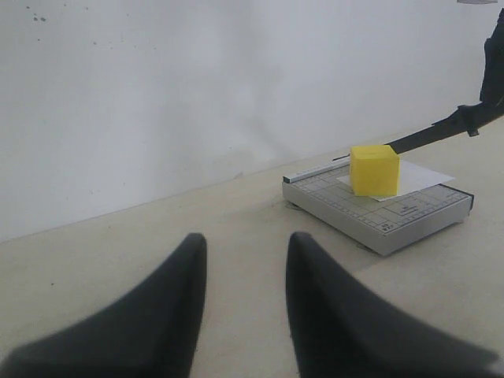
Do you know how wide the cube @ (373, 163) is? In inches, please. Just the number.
2.7

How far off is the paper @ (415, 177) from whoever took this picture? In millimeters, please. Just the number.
634

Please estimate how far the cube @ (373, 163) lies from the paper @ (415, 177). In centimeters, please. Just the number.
11.2

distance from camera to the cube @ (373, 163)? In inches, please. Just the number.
22.4

